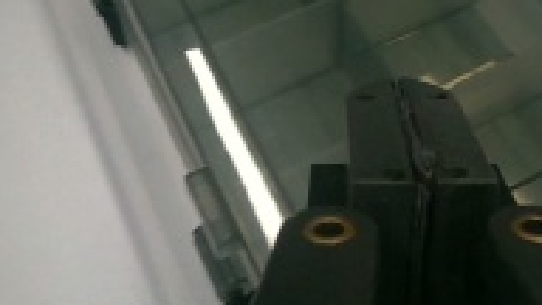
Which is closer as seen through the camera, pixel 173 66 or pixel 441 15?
pixel 173 66

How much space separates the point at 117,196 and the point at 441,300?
0.521 feet

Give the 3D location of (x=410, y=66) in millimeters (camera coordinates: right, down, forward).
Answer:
(54, -33, 230)

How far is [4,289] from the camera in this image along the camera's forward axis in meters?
0.21

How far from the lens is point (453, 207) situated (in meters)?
0.08

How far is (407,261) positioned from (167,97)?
4.65 inches

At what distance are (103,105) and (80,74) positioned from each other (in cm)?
1.8

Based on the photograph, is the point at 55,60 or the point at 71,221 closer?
the point at 71,221

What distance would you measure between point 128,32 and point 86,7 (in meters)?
0.05

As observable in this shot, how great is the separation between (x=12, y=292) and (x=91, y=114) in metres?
0.07

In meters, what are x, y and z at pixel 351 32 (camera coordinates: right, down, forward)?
(0.027, -0.040, 0.203)

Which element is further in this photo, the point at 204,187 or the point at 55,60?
the point at 55,60

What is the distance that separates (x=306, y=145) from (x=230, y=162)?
5.4 cm

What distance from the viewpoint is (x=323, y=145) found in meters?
0.22

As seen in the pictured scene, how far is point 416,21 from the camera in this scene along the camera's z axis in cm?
23.1

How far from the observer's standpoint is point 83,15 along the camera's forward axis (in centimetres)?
25.6

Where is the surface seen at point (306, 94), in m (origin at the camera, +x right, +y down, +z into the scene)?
(0.014, -0.022, 0.228)

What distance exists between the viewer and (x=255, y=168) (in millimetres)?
172

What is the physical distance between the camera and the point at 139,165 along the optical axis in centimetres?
22.5

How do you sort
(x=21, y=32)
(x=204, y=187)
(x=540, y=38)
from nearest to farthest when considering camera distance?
(x=204, y=187)
(x=540, y=38)
(x=21, y=32)

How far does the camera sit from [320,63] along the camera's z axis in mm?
224

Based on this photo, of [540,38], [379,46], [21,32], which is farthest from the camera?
[21,32]

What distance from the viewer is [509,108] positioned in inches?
8.41
